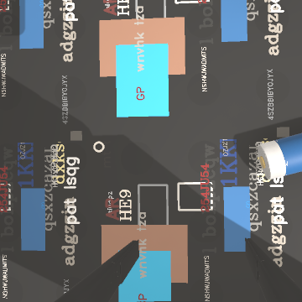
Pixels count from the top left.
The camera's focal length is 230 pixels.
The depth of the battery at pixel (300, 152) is 13 cm.
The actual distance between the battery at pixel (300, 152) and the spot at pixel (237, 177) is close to 5 cm.
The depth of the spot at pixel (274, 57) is 16 cm.
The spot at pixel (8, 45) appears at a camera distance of 21 cm.
